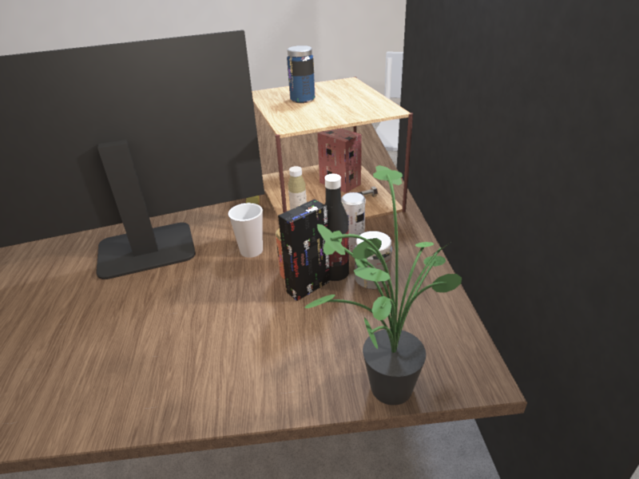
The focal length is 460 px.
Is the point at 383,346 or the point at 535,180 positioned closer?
the point at 383,346

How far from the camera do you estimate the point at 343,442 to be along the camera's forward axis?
1.56 metres

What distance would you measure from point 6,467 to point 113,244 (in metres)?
0.55

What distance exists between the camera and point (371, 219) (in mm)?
1179

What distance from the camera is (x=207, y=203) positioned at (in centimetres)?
109.3

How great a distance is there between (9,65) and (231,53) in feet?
1.30

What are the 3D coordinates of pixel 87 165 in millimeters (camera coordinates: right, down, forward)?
(-484, -154, 955)

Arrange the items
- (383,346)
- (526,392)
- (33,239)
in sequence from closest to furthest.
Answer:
(383,346) → (33,239) → (526,392)

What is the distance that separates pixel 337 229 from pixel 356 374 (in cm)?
28.3

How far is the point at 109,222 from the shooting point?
1.03m

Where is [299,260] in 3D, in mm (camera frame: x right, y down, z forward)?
(-38, 41, 887)

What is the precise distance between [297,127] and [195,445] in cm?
66.3

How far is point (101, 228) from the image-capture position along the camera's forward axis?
3.935 feet

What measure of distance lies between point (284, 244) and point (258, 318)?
0.16 meters

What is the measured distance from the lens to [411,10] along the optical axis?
6.237ft

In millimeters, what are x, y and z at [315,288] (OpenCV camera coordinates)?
(-9, 102, 955)

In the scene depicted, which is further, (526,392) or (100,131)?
(526,392)

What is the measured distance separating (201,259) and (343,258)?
34.2cm

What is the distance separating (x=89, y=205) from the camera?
100.0 cm

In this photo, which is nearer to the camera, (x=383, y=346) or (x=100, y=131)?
(x=383, y=346)

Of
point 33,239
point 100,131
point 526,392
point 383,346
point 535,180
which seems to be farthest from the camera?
point 526,392

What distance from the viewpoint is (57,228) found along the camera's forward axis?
3.290 feet

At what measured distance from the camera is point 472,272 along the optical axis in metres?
1.51
